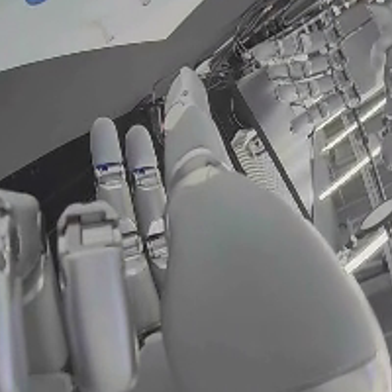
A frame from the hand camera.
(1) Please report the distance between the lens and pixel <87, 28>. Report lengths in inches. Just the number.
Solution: 7.7
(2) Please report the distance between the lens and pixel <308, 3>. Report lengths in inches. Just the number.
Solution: 22.5
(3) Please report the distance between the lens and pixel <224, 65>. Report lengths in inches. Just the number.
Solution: 35.3
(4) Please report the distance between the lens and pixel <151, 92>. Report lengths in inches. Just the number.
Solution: 24.7
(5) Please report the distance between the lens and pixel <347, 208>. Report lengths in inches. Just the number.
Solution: 165.1
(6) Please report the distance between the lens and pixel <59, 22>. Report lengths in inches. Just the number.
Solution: 6.4
